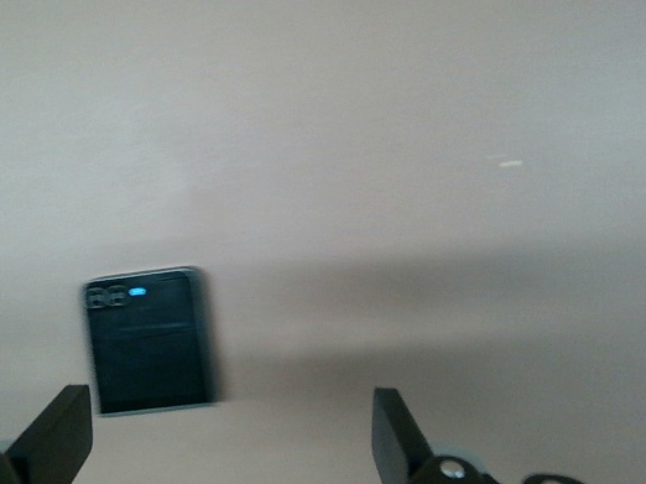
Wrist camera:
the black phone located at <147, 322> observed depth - 29.5 cm.
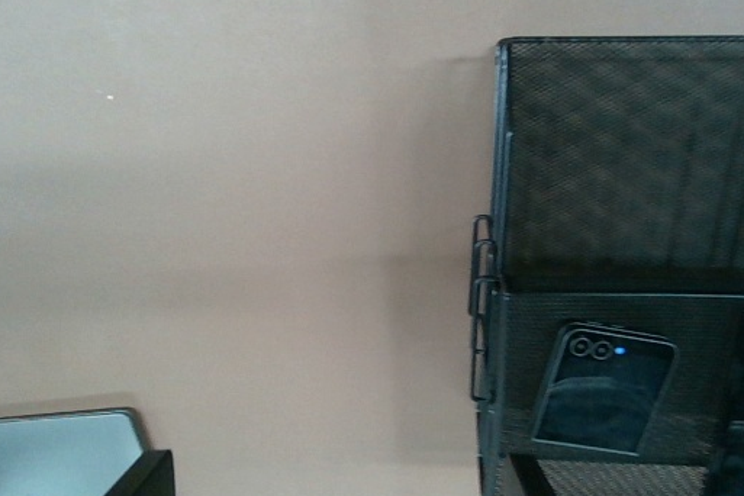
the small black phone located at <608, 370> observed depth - 34.7 cm.
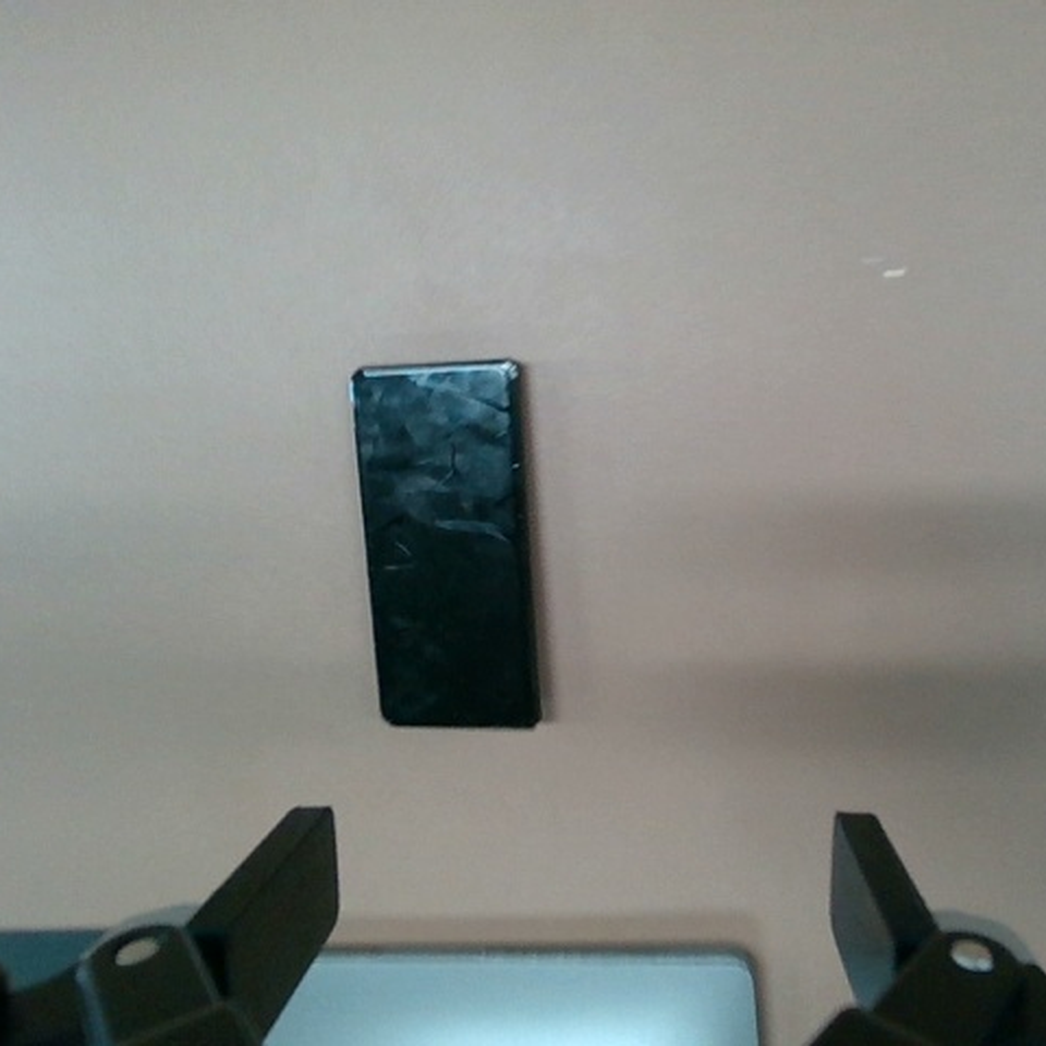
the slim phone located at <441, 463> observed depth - 35.5 cm.
